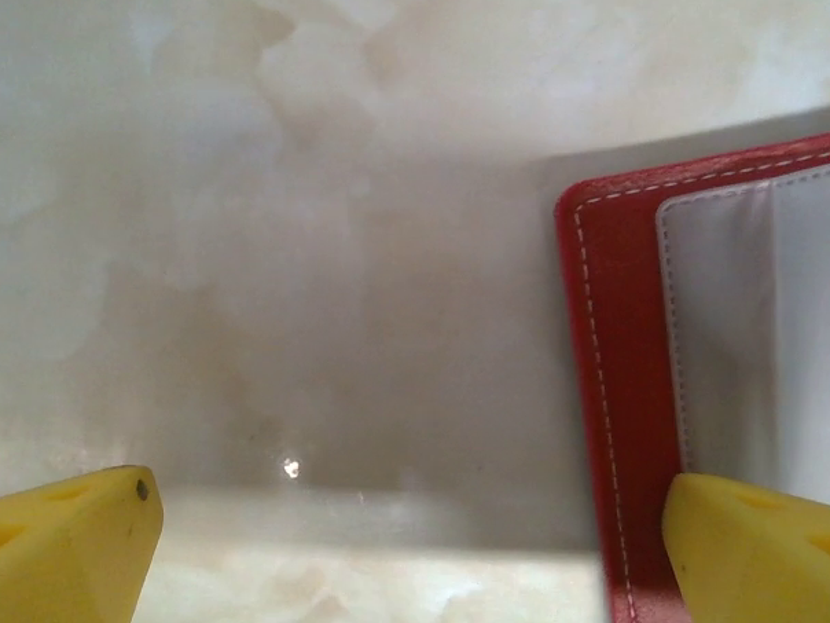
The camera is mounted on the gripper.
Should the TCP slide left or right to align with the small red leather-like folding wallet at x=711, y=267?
right
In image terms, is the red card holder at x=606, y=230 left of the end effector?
no
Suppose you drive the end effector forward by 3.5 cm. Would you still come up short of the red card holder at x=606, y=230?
no
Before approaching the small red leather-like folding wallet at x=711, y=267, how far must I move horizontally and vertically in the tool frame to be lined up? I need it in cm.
4.9 to the right; 3.8 up
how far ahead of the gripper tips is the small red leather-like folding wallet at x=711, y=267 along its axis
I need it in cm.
1.4
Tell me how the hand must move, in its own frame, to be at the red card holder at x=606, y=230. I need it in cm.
3.2 to the right; 4.3 up; 1.5 forward
